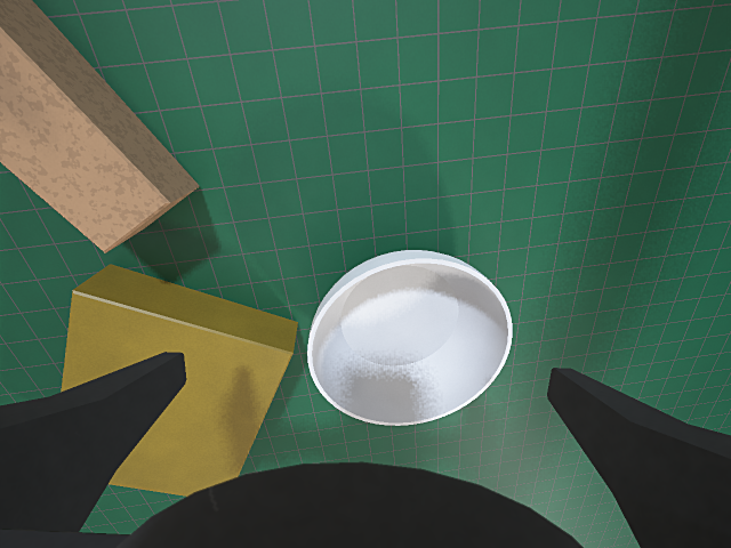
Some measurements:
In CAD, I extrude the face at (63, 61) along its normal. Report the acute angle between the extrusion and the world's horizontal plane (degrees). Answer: 0 deg
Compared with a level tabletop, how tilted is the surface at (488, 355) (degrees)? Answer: 79 deg
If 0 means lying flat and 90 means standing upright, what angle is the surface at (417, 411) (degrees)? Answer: 85 deg
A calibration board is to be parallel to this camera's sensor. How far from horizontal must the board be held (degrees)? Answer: 27 deg
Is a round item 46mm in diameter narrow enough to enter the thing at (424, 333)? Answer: yes
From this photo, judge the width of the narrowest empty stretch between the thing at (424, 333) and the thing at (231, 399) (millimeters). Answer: 8mm
